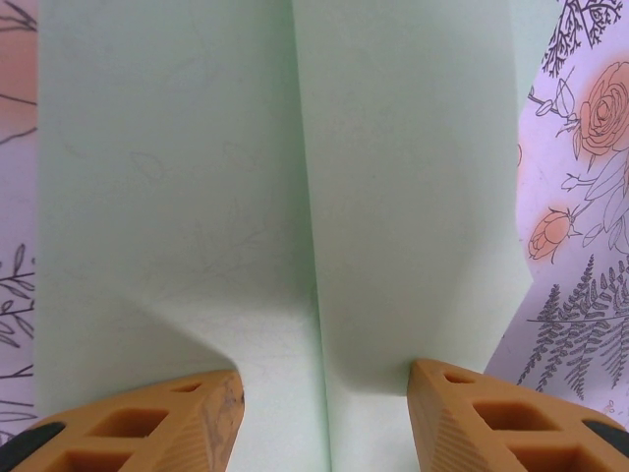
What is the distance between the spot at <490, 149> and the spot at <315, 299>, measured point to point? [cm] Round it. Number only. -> 6
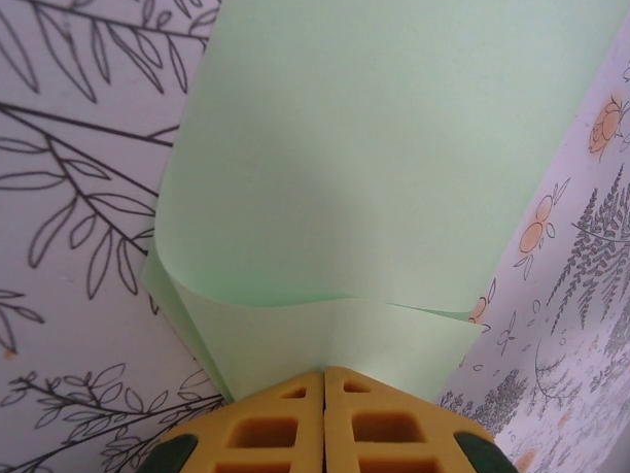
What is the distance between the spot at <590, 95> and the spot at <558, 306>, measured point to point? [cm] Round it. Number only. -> 9
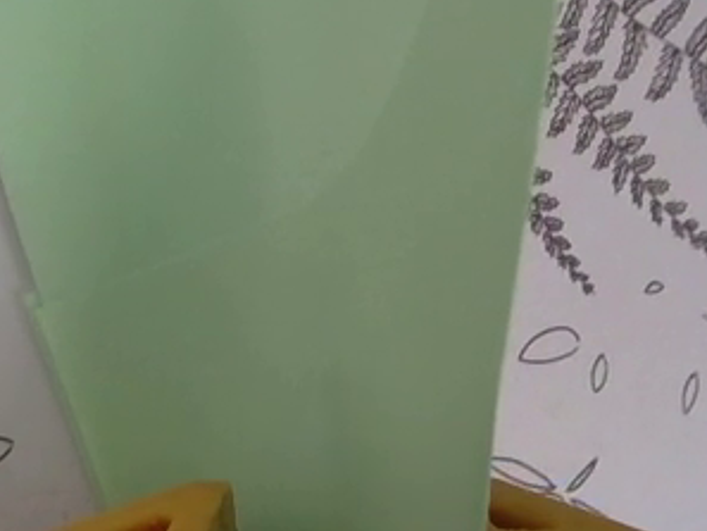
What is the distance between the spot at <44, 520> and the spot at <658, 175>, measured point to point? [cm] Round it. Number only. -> 9
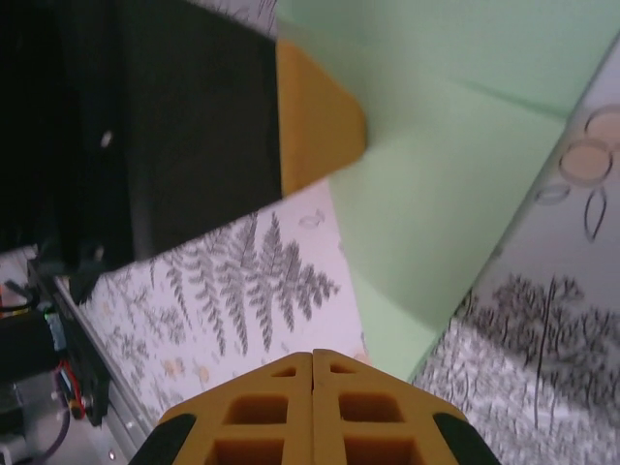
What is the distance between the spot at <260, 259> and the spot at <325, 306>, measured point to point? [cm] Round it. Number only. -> 4
